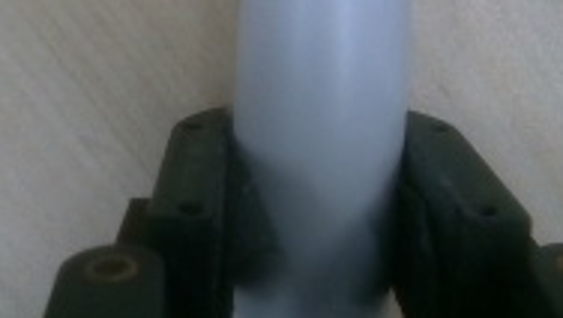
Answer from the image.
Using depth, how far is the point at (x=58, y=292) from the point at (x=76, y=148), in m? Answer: roughly 0.050 metres
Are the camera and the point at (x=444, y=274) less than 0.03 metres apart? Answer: nope
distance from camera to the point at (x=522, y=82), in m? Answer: roughly 0.110 metres
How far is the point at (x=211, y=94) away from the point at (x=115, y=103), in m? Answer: roughly 0.016 metres
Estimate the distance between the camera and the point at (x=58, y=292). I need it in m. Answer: roughly 0.063 metres
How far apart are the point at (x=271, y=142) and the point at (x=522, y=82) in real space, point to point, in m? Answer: roughly 0.052 metres
